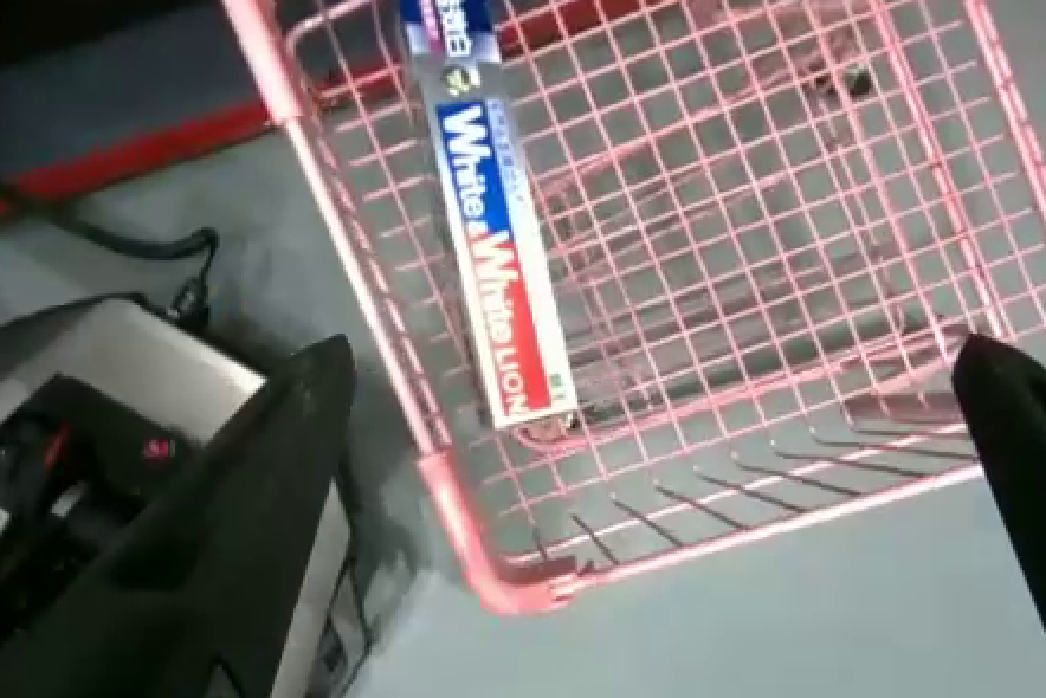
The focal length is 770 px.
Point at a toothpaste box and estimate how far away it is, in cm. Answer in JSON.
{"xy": [448, 46], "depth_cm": 41.3}
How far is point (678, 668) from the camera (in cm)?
107.3
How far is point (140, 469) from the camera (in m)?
0.818
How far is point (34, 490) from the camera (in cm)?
83.7
